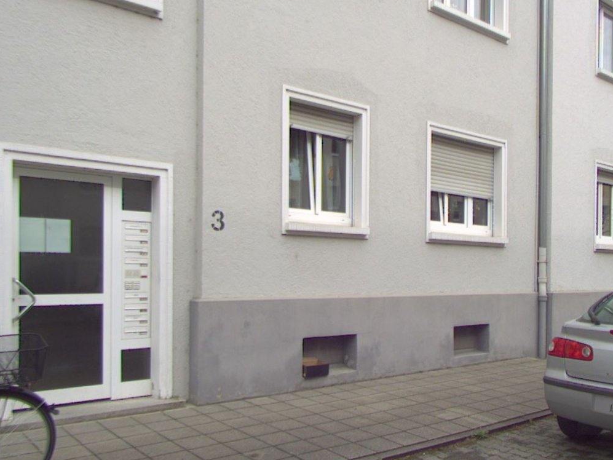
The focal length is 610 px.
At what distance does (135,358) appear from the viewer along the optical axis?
6132 millimetres

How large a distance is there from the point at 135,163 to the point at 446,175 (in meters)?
4.56

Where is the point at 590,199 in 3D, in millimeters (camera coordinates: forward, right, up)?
(10551, 5051, 523)

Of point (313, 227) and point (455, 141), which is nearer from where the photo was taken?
point (313, 227)

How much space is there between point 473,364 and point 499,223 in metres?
2.24

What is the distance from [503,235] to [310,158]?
3547mm

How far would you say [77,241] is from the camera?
19.4 ft

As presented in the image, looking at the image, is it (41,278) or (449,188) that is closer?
(41,278)

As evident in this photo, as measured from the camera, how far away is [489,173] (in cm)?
944

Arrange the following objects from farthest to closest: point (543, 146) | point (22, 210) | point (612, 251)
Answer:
point (612, 251)
point (543, 146)
point (22, 210)

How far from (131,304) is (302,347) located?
74.8 inches

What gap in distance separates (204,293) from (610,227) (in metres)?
8.67

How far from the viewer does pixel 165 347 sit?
6.15 m

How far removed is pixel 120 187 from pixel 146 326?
53.4 inches

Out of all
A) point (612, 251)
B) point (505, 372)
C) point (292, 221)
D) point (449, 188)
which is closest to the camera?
point (292, 221)

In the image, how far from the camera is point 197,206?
6411 mm

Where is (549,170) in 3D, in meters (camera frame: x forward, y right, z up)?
(9.94, 4.04, 0.95)

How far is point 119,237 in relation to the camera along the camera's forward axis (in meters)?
6.14

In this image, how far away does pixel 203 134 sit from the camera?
6.39 m

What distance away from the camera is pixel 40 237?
579cm

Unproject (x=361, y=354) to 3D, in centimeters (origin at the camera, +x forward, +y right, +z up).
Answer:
(737, 68, -147)

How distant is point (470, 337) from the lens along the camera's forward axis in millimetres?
9029

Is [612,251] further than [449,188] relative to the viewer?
Yes
